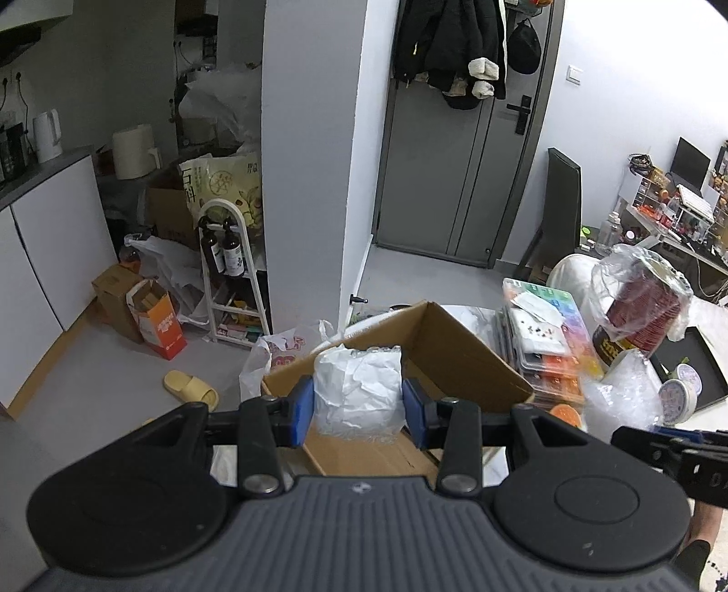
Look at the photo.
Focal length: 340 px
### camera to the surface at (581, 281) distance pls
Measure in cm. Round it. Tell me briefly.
It's 113 cm away.

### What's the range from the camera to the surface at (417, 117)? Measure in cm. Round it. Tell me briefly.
It's 150 cm away.

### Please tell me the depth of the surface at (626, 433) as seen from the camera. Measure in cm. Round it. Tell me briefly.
14 cm or so.

